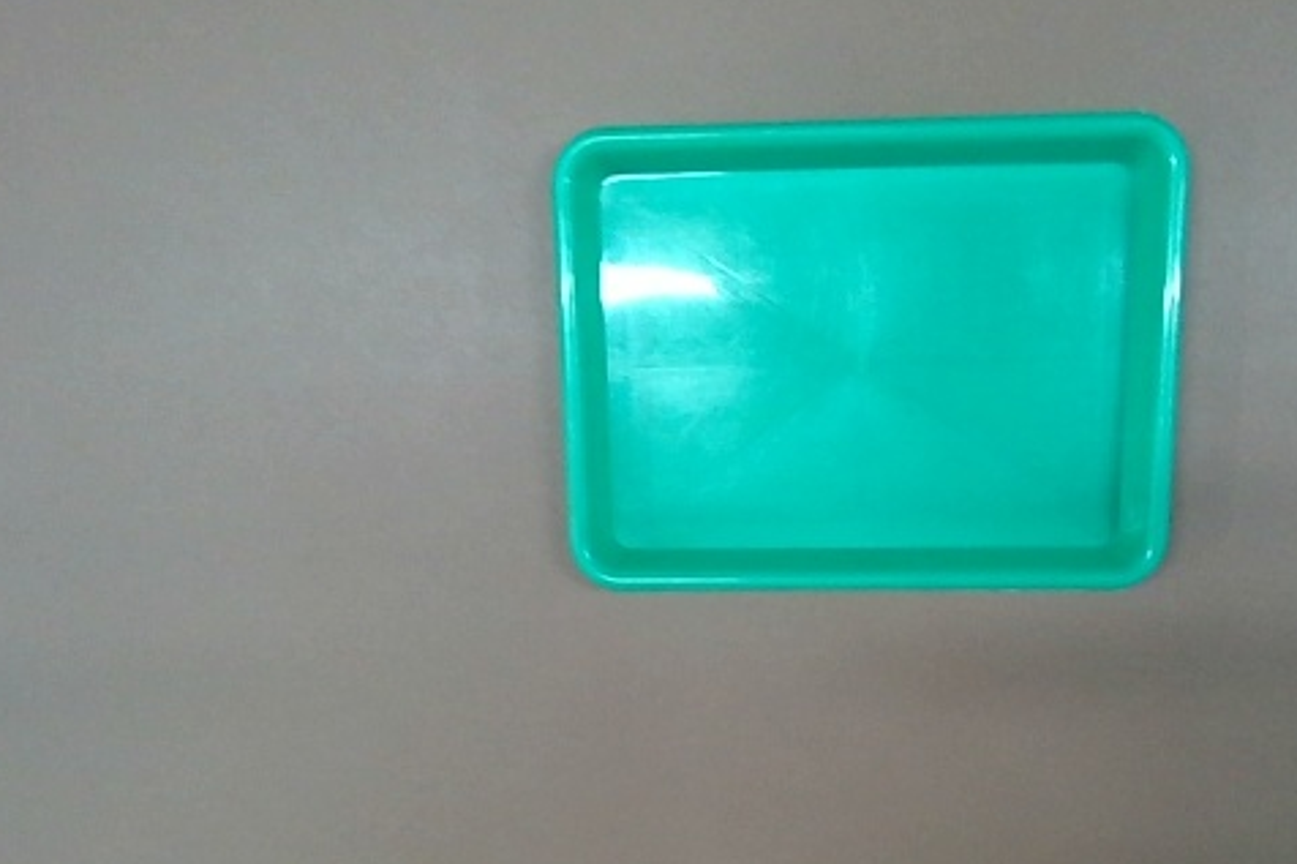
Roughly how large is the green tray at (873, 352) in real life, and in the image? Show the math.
Real size ≈ 33.5 cm
Edge pixels: (565, 351), (1175, 351)
Size in pixels = 1175 - 565 = 610 px
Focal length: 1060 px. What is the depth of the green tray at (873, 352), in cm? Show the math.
Distance = focal length × real size / size in pixels = 1060 × 33.5 / 610 = 58.2 cm
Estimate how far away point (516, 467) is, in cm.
62.6
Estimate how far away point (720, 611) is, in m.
0.637
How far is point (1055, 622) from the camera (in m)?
0.628
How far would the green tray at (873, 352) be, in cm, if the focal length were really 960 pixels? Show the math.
Distance = focal length × real size / size in pixels = 960 × 33.5 / 610 = 52.7 cm
